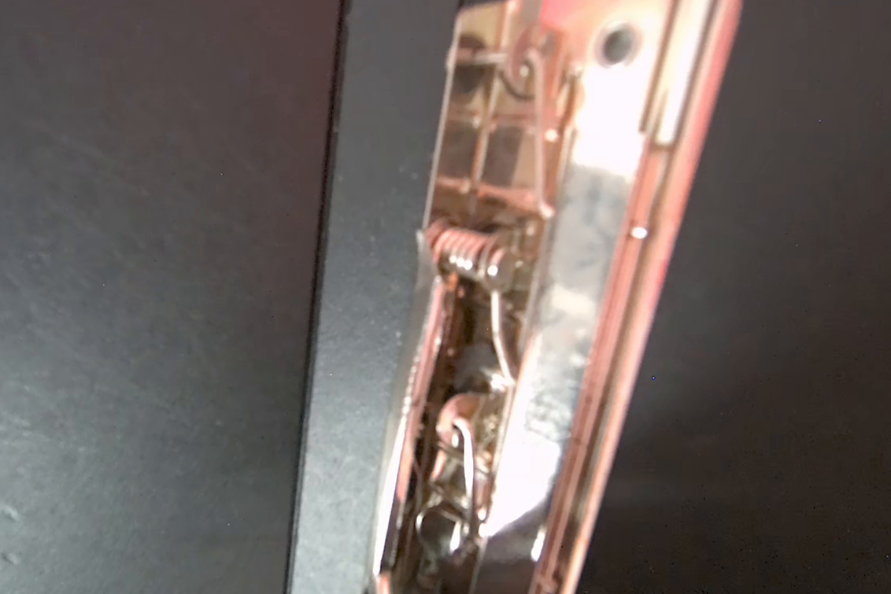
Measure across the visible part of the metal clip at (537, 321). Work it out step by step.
Physical span: about 3.6 cm
Opposite edges: (416, 286), (642, 351)
Span in pixels = sqrt((642 - 416)^2 + (351 - 286)^2) = 235 px
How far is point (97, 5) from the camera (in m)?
0.07
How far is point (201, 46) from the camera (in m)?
0.08
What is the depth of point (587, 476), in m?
0.08
